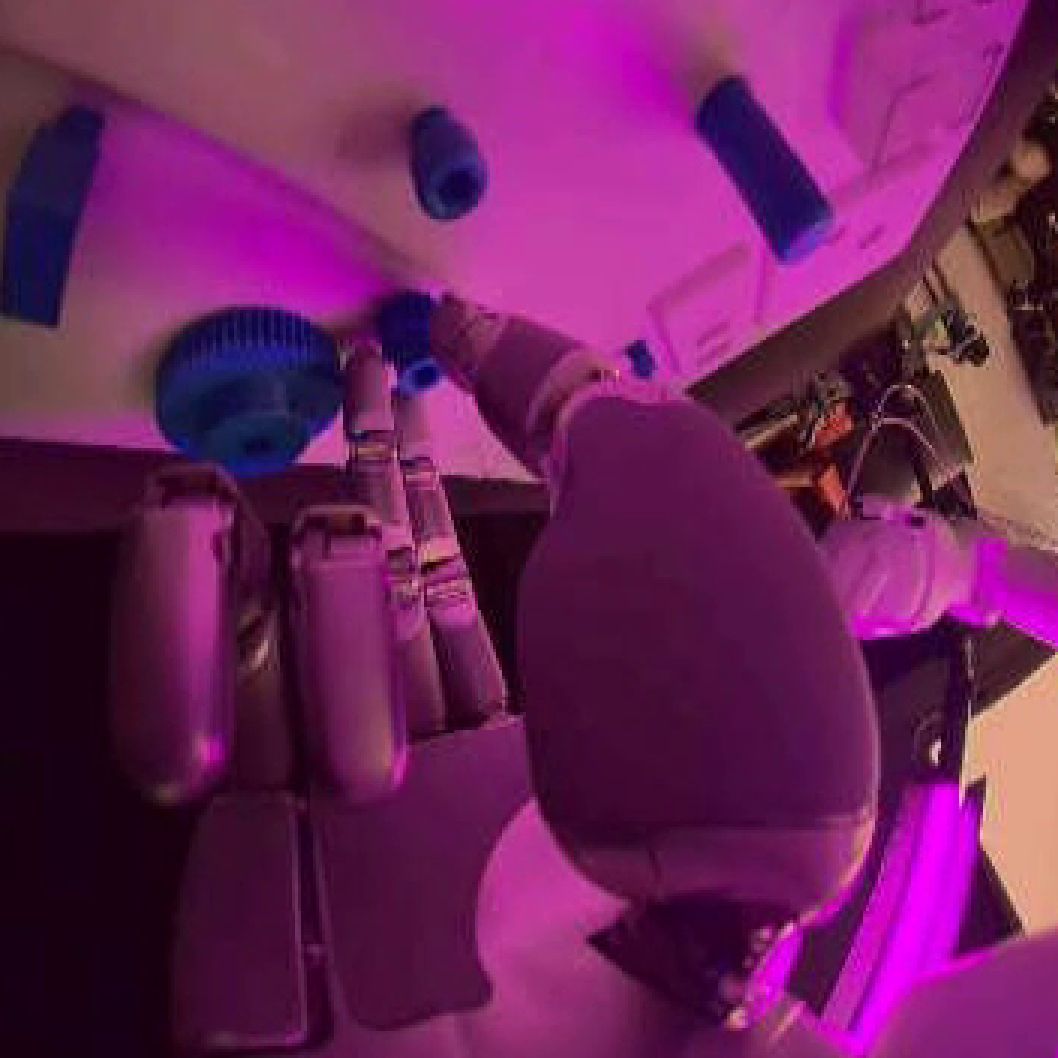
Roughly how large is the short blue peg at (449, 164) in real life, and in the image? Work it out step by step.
Real span ≈ 1.8 cm
Opposite edges: (449, 112), (449, 220)
Span in the image = 220 - 112 = 108 px
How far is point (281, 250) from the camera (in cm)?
8.2
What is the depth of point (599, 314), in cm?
17.0
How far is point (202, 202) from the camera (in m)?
0.060
